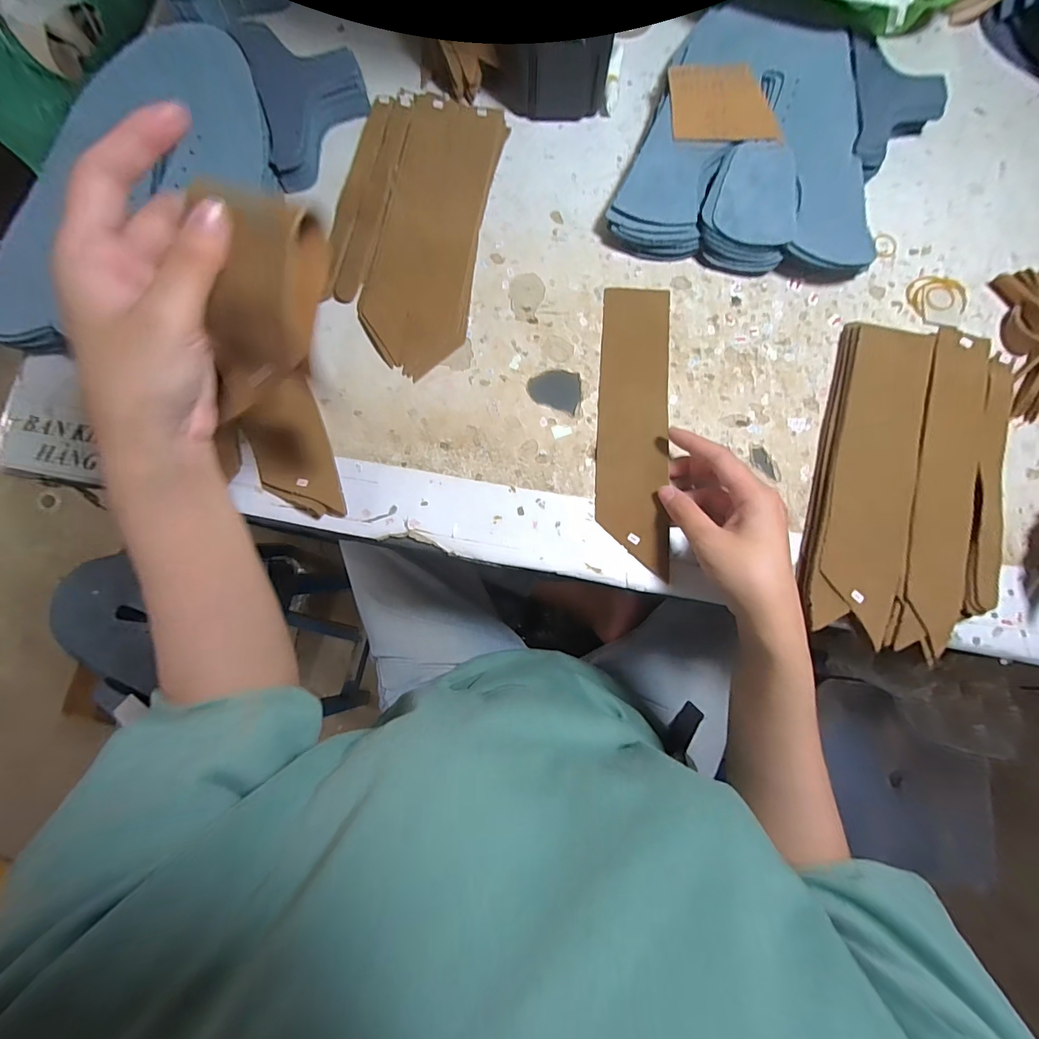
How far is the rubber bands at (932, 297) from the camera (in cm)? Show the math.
Opposite edges: (906, 297), (967, 297)
Physical size ~ 5.1 cm
Size in the image = 967 - 906 = 61 px
Focal length ~ 450 px
Distance = focal length * physical size / size in the image = 450 * 5.1 / 61 = 37.6 cm
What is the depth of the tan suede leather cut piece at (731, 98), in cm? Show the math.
Opposite edges: (671, 127), (780, 127)
Physical size ~ 9.1 cm
Size in the image = 780 - 671 = 109 px
Distance = focal length * physical size / size in the image = 450 * 9.1 / 109 = 37.6 cm
